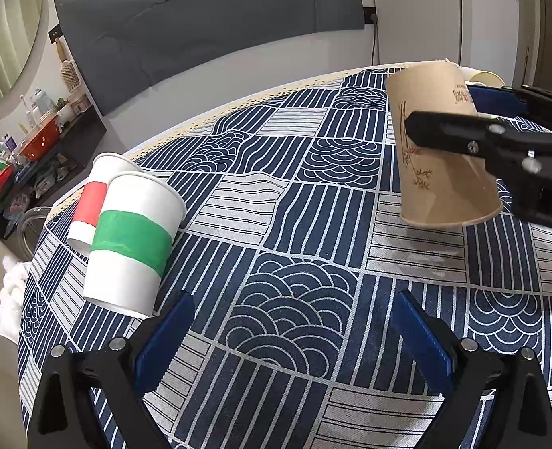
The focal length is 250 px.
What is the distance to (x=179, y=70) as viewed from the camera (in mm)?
727

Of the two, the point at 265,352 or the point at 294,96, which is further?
the point at 294,96

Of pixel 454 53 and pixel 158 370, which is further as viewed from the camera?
pixel 454 53

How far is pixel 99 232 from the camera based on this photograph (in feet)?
0.441

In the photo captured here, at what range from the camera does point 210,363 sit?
0.129 metres

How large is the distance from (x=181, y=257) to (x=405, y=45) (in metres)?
1.099

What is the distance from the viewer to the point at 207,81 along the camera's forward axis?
801 millimetres

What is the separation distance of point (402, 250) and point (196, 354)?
15.1 centimetres

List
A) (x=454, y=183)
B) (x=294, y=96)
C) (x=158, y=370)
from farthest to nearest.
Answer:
(x=294, y=96), (x=454, y=183), (x=158, y=370)

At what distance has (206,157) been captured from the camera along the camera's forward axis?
0.899 feet

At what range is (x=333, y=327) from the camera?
0.427 ft

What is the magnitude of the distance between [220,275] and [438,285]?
0.148 meters

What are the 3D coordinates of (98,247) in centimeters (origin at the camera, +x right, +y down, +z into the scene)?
(-11.5, 1.5, 12.9)

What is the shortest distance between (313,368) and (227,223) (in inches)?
5.07

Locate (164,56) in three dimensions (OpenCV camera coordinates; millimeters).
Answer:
(-413, -600, 666)

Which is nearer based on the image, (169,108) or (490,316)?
(490,316)

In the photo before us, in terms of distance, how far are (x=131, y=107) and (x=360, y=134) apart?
0.909m

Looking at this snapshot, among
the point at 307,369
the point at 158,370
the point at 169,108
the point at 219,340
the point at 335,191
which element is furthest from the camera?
the point at 169,108

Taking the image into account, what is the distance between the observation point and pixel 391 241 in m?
0.156

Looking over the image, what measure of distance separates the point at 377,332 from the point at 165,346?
0.358ft

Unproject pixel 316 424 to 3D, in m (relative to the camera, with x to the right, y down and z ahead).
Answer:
(0.019, 0.105, 0.096)

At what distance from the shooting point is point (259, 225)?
190 millimetres

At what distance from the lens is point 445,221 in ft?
0.340
